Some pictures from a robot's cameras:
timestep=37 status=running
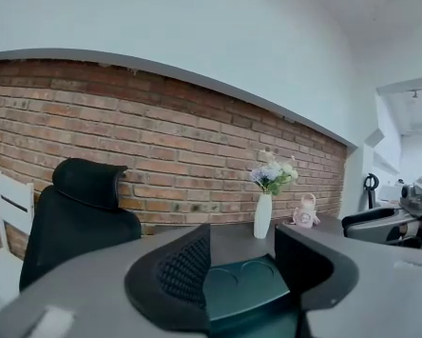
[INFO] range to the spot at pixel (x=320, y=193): 38.6 inches.
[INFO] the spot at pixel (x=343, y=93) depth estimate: 32.6 inches.
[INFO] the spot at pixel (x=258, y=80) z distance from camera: 23.3 inches.
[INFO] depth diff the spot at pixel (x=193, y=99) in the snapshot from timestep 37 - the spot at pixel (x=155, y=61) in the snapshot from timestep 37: 7.2 inches.
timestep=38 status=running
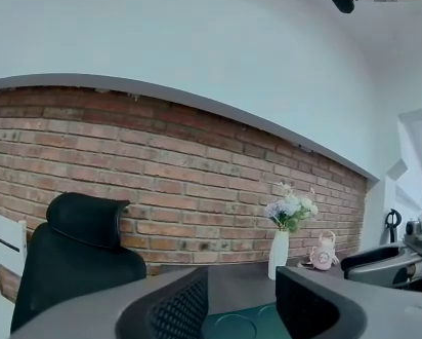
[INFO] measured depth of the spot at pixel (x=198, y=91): 22.1 inches.
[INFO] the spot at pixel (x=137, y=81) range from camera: 20.3 inches.
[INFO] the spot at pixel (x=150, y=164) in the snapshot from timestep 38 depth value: 24.4 inches.
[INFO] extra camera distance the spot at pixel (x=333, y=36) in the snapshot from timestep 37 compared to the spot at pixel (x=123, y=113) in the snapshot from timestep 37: 8.0 inches.
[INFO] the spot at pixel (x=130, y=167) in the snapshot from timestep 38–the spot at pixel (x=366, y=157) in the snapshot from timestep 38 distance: 60.5 inches.
